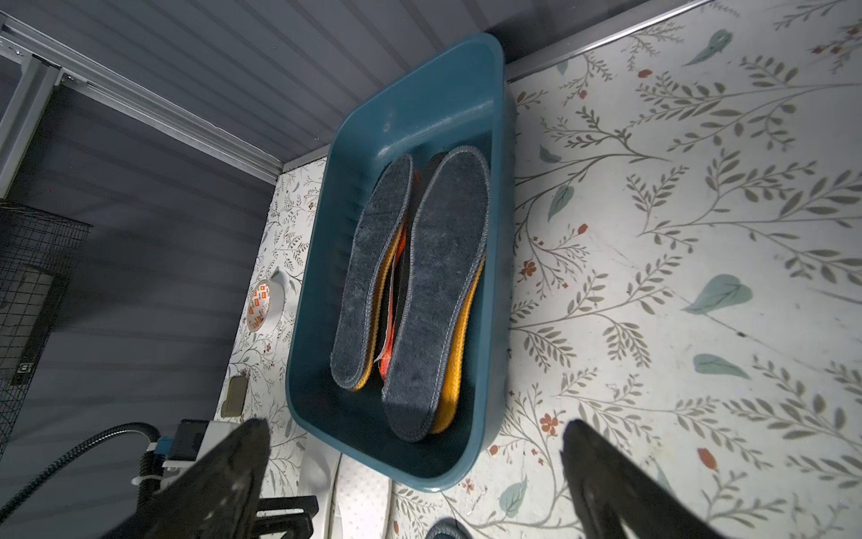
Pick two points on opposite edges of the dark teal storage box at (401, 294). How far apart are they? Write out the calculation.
Actual size ≈ 34.5 cm
Endpoints: (389, 476), (416, 69)
Apparent size = √((416 − 389)² + (476 − 69)²) = 408 px
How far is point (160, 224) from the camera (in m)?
0.605
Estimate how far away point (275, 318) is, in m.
0.527
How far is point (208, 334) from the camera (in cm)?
66.9
